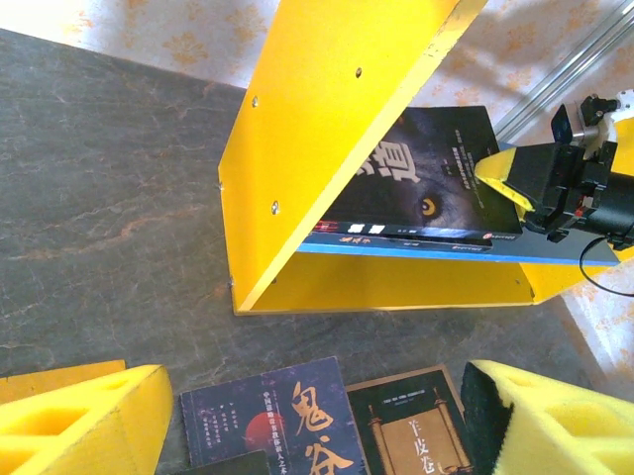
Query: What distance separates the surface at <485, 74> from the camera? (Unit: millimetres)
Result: Somewhere near 686 millimetres.
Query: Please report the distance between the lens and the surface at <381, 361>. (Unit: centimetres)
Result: The surface at <381, 361> sits about 44.7 centimetres away.
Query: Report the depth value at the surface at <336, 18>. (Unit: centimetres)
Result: Estimated at 24.5 centimetres.
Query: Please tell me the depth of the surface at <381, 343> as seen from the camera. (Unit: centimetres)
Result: Approximately 46.0 centimetres.
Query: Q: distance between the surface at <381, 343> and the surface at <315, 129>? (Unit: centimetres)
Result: The distance is about 29.1 centimetres.
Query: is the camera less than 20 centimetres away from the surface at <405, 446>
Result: No
